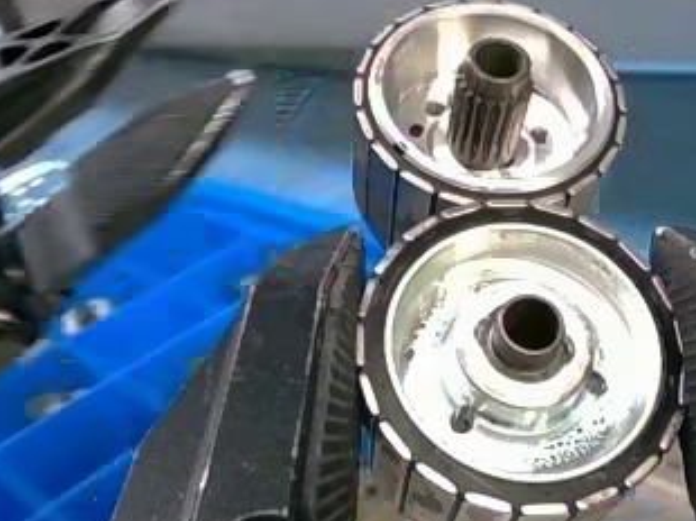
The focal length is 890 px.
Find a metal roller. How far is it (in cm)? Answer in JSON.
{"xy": [488, 104], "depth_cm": 9.8}
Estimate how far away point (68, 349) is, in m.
0.406
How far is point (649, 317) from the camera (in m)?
0.091
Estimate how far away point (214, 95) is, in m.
0.205
